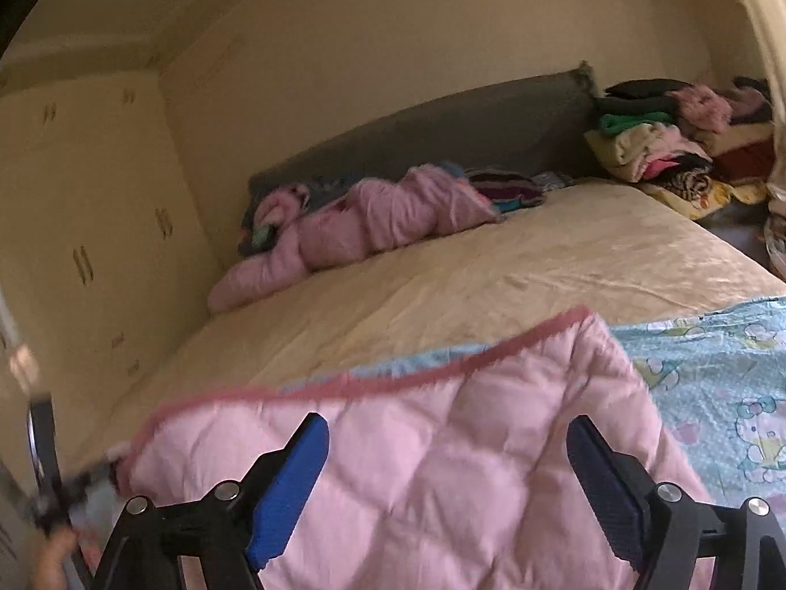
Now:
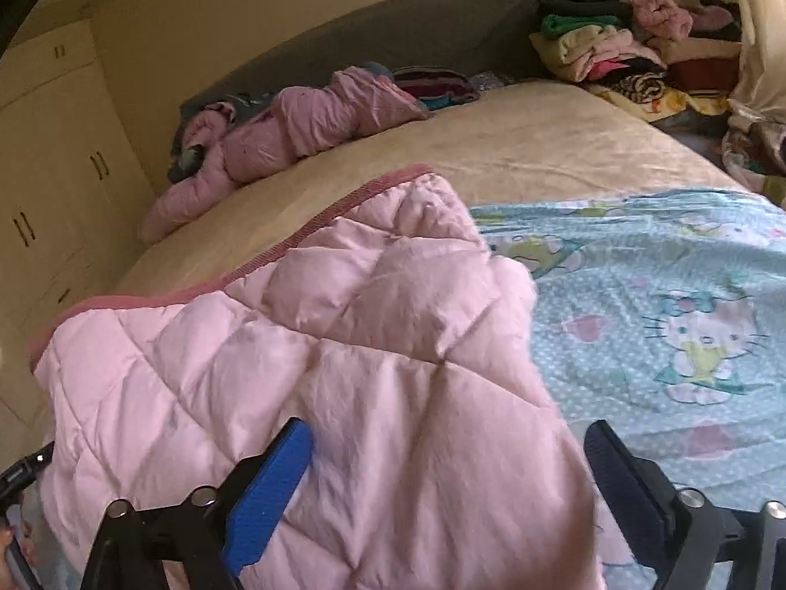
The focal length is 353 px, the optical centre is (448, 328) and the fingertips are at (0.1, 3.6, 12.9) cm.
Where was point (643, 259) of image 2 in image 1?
[723, 374]
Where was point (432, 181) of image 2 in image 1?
[593, 323]
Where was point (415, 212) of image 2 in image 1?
[588, 354]
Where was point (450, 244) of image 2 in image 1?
[624, 387]
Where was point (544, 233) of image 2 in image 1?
[645, 355]
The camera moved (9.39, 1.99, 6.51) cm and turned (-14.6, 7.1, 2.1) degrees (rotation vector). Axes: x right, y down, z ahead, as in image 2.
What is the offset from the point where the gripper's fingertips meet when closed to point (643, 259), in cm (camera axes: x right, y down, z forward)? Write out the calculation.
Same point in image 1: (723, 374)
Lens distortion: too large to triangulate
Estimated depth: about 27.8 cm
Right of the camera: about 17.5 cm
Down from the camera: about -6.2 cm
Offset = (right, down, depth) - fingertips = (17.5, -6.2, 27.8) - (0.1, 3.6, 12.9) = (17.4, -9.8, 14.9) cm
Between the fingers? no
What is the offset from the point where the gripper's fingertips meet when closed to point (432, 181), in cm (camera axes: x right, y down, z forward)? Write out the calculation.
Same point in image 1: (593, 323)
Lens distortion: too large to triangulate
Estimated depth: about 19.9 cm
Right of the camera: about -1.0 cm
Down from the camera: about -8.8 cm
Offset = (right, down, depth) - fingertips = (-1.0, -8.8, 19.9) - (0.1, 3.6, 12.9) = (-1.1, -12.4, 7.0) cm
Between the fingers? no
